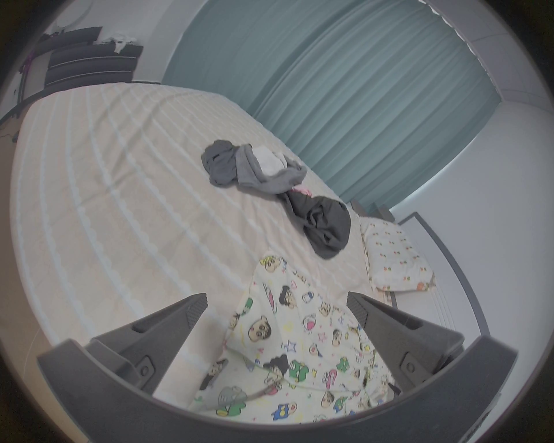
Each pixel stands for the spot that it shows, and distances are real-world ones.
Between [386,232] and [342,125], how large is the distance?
0.975 m

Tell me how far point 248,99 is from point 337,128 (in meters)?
0.896

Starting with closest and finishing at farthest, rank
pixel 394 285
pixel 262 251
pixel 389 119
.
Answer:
pixel 262 251 < pixel 394 285 < pixel 389 119

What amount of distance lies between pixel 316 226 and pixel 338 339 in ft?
1.112

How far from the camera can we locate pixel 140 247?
0.193 metres

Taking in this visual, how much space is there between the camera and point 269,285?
306 millimetres

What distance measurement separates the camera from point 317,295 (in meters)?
0.363

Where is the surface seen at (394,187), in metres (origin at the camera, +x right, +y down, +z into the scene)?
(1.225, -0.355, 1.287)

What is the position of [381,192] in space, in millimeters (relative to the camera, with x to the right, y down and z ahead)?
(1111, -310, 1372)

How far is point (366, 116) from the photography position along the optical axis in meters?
1.005

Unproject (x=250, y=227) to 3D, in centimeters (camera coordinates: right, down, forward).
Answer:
(-6.5, 1.7, 37.9)

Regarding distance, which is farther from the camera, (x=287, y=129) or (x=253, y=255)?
(x=287, y=129)

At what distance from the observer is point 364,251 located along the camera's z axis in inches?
32.79

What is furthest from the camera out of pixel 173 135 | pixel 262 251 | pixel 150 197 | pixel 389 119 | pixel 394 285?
pixel 389 119

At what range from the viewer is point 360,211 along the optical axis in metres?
1.387

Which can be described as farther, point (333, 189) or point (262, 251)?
point (333, 189)

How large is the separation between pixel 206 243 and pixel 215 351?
19.3 centimetres

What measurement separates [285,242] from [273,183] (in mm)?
189

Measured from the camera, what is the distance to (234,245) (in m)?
0.319

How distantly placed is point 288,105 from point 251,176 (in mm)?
1193

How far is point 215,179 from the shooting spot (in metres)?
0.379

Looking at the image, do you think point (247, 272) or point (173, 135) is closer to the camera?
point (247, 272)

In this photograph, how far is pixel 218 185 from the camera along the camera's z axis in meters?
0.396
